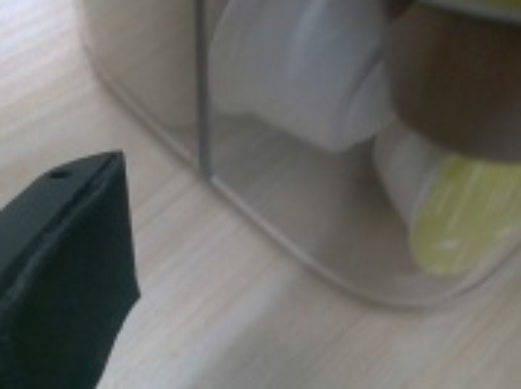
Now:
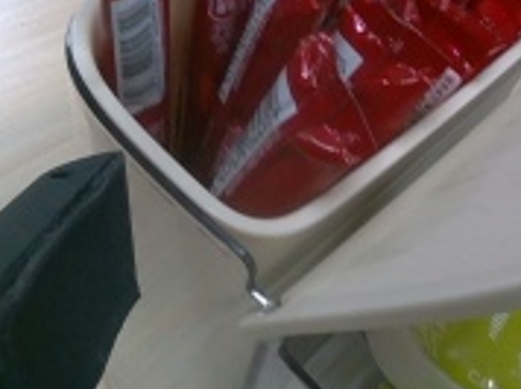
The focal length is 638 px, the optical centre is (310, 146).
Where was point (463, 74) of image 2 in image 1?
out of view
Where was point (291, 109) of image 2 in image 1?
out of view
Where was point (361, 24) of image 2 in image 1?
out of view
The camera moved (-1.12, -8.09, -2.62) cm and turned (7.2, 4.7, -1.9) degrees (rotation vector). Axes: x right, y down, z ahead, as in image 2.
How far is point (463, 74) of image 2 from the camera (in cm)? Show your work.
In image 1: out of view, so can't triangulate
Estimated depth: about 14.7 cm
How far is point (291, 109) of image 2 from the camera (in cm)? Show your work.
In image 1: out of view, so can't triangulate
Estimated depth: about 11.6 cm
